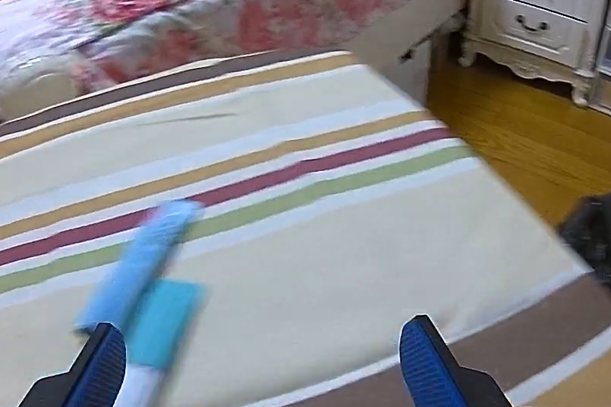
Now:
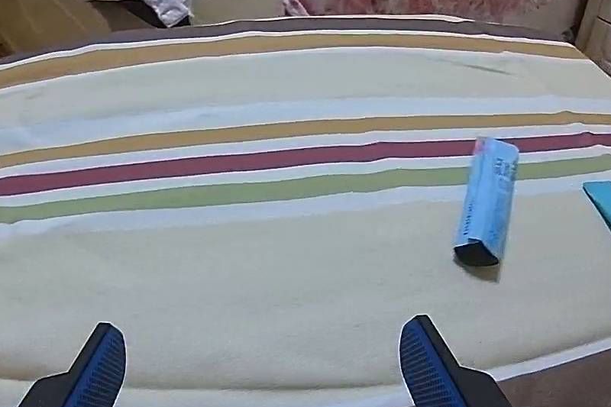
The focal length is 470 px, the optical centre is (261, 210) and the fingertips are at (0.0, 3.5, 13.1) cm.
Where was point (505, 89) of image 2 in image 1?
[231, 132]
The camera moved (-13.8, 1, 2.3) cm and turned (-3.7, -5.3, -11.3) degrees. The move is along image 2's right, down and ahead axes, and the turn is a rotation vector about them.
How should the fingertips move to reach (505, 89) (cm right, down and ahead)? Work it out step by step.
In image 1: (231, 132)
Lens distortion: too large to triangulate
Depth ≈ 25.4 cm
Right of the camera ≈ 15.0 cm
Down from the camera ≈ -7.4 cm
From the fingertips = (right, down, depth) - fingertips = (15.0, -7.4, 25.4) - (0.0, 3.5, 13.1) = (15.0, -10.9, 12.3) cm
Between the fingers? no
